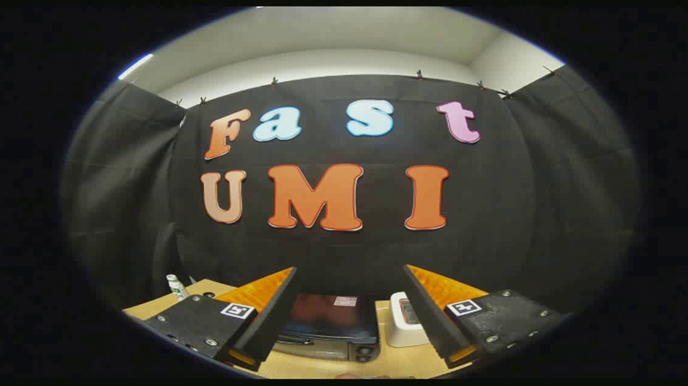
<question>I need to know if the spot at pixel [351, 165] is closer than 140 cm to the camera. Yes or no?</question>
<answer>Yes.</answer>
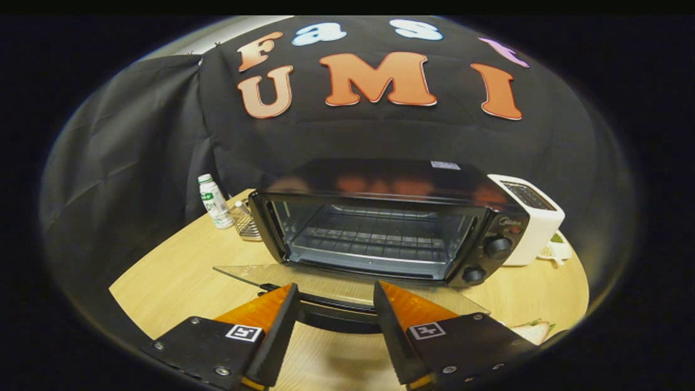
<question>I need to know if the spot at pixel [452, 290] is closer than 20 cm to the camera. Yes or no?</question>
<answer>No.</answer>
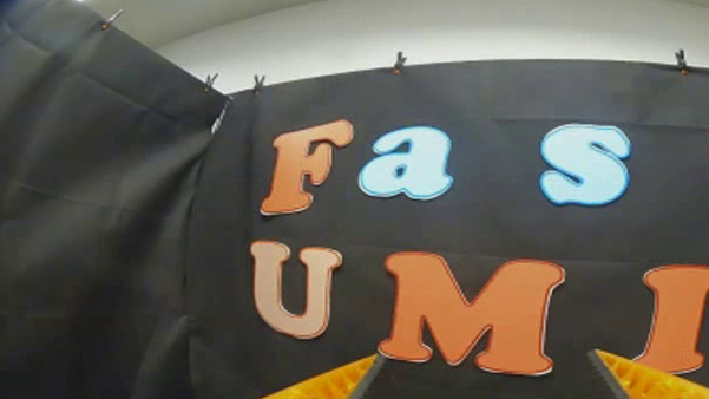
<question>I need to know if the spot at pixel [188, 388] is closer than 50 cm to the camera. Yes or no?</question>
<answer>No.</answer>
